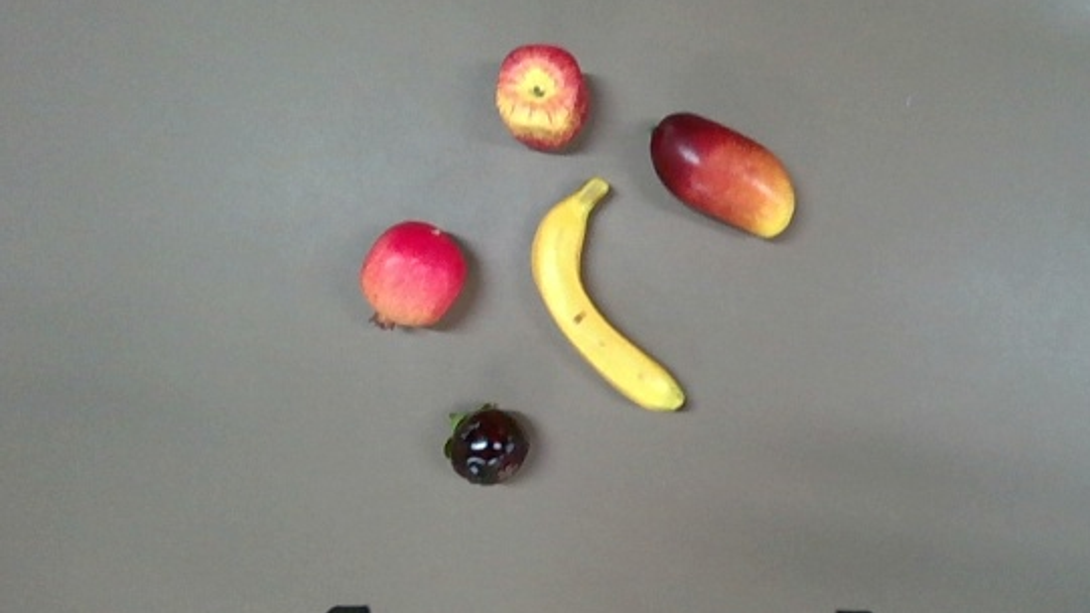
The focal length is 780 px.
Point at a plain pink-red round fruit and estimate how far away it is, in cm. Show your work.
Position in the image: (414, 267)
Opposite edges: (361, 275), (466, 275)
Span in the image = 466 − 361 = 105 px
Physical span ≈ 7.5 cm
Distance from the camera = focal length × physical span ÷ span in the image = 780 × 7.5 ÷ 105 = 55.7 cm
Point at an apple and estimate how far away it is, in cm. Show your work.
Position in the image: (545, 95)
Opposite edges: (542, 45), (542, 150)
Span in the image = 150 − 45 = 105 px
Physical span ≈ 7.4 cm
Distance from the camera = focal length × physical span ÷ span in the image = 780 × 7.4 ÷ 105 = 55.0 cm
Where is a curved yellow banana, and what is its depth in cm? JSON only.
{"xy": [625, 365], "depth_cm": 60.2}
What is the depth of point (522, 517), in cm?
64.7
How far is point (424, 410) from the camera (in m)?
0.643
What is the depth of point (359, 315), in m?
0.639
